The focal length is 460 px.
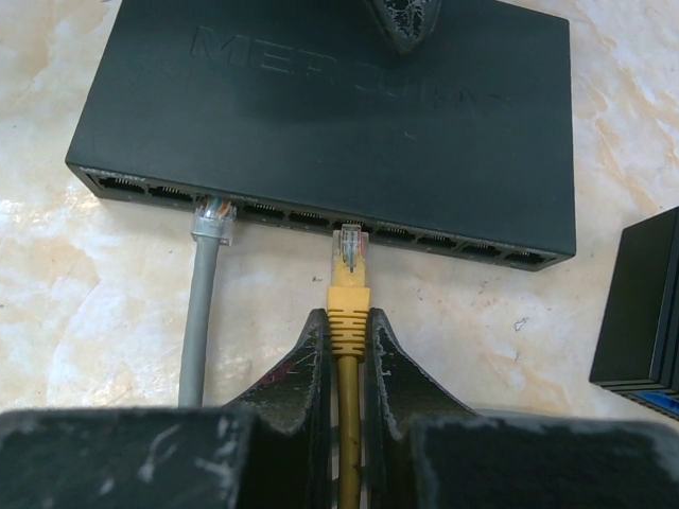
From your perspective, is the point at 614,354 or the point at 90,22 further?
the point at 90,22

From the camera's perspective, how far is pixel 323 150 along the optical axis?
0.473ft

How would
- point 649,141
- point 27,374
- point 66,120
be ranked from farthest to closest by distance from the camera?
point 649,141 > point 66,120 > point 27,374

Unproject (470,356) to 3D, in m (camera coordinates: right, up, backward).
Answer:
(0.046, -0.036, -0.157)

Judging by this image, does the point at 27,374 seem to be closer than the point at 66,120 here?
Yes

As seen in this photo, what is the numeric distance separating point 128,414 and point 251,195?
10.7 centimetres

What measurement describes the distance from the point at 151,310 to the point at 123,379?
22 millimetres

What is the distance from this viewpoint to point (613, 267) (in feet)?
0.574

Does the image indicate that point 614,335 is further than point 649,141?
No

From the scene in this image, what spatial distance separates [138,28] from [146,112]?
0.101ft

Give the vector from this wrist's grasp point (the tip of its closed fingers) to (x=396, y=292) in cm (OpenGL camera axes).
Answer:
(1.5, 0.8, -1.1)

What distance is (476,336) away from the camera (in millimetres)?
160

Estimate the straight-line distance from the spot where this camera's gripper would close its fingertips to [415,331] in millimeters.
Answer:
23

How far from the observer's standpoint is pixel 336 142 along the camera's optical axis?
0.477 ft

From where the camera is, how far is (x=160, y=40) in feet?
0.483

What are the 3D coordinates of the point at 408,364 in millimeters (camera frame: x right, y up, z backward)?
(15, -24, -98)

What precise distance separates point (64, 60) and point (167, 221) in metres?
0.072

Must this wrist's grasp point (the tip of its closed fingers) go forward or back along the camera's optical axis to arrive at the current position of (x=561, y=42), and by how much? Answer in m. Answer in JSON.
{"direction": "forward", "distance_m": 0.024}

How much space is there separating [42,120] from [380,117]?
11.5 centimetres

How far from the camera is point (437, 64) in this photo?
0.526ft

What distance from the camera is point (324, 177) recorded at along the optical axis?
0.142 metres

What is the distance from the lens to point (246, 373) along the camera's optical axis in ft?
0.479

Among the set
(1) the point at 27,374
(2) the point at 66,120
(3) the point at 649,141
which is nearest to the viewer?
(1) the point at 27,374

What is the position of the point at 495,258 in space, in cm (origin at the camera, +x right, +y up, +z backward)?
(5.6, -0.1, -16.2)

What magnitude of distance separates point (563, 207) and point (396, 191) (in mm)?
59

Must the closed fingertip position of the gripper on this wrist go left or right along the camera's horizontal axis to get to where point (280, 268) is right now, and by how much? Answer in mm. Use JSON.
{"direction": "left", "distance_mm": 25}

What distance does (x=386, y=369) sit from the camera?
0.095 meters
